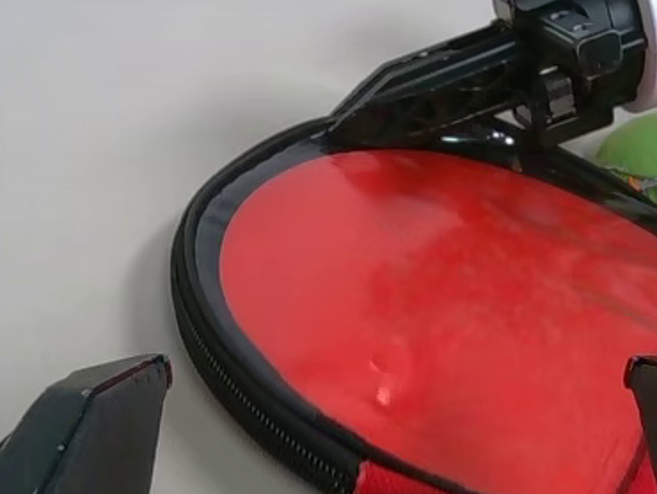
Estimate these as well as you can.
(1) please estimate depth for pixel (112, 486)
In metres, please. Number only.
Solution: 0.077
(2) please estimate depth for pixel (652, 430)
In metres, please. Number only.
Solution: 0.095
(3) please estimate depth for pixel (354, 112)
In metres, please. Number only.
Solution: 0.256
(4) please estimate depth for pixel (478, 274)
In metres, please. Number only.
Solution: 0.221
